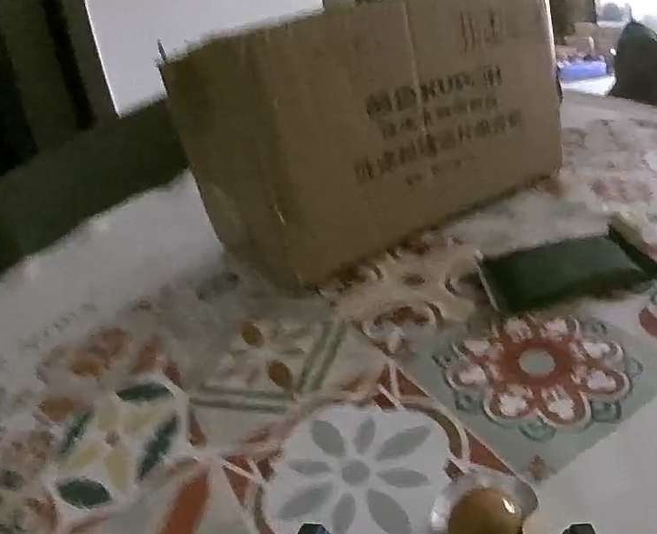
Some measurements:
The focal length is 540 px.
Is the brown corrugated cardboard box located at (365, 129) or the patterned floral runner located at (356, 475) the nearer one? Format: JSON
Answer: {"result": "patterned floral runner"}
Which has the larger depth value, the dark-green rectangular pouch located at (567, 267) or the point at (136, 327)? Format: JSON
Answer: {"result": "point at (136, 327)"}
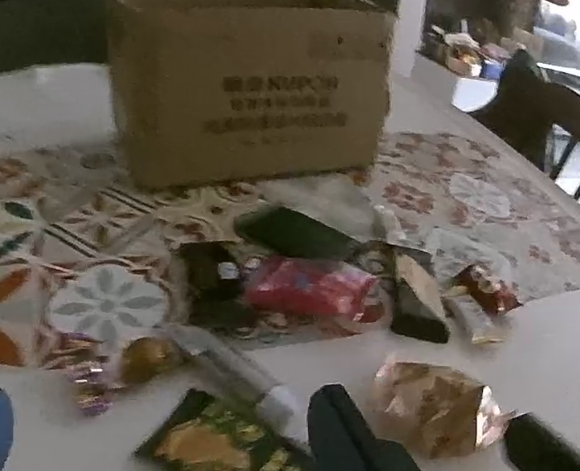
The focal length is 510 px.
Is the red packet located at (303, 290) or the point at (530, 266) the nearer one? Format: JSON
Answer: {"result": "red packet located at (303, 290)"}
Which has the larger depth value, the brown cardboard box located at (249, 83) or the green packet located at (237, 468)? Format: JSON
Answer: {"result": "brown cardboard box"}
